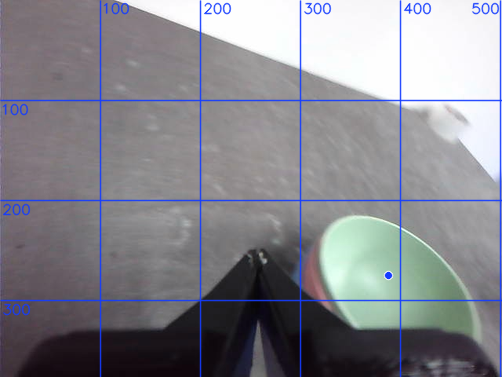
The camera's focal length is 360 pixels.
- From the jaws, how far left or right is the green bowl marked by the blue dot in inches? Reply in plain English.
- 5.7 inches right.
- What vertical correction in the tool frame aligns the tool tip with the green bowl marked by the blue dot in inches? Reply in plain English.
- Jog 6.1 inches down.
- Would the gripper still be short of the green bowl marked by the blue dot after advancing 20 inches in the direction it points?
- No
